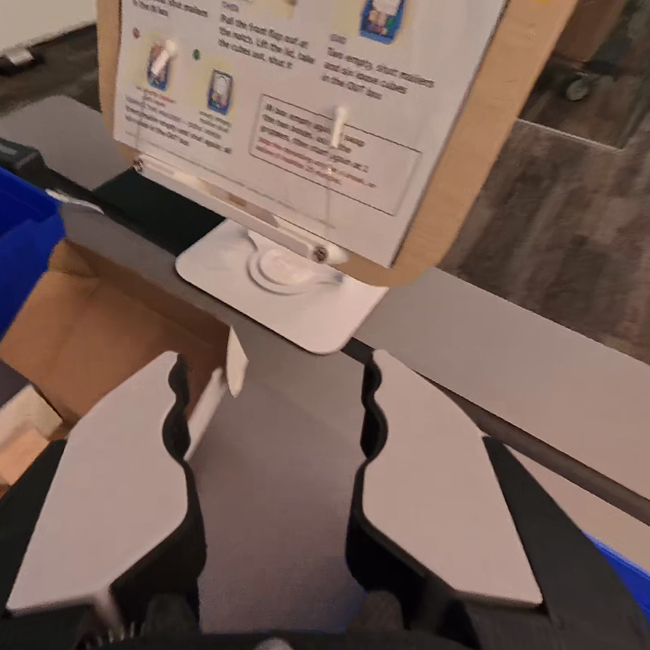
[request] farther from camera: the dark wood-patterned floor at column 640, row 152 or the point at column 162, row 224?
[reply] The dark wood-patterned floor at column 640, row 152
[request] Which sits closer to the camera, the point at column 452, row 142 or the point at column 540, row 453, in this frame?
[reply] The point at column 452, row 142
[request] I want the one farther from the camera, the point at column 296, row 15 or the point at column 513, row 486.
[reply] The point at column 296, row 15
[request] For this photo, is the point at column 619, row 53 or the point at column 483, row 121 closer to the camera?
[reply] The point at column 483, row 121
[request] what is distance between the point at column 162, row 224 and the point at column 483, row 121
[reply] Approximately 40.5 centimeters
[request] Please determine how far apart the point at column 452, row 142 and the dark wood-patterned floor at column 640, row 152 are.
[reply] Approximately 266.4 centimeters
[request] Quick check: how far is the point at column 540, row 453 from the point at column 619, row 53?
[reply] Approximately 309.9 centimeters
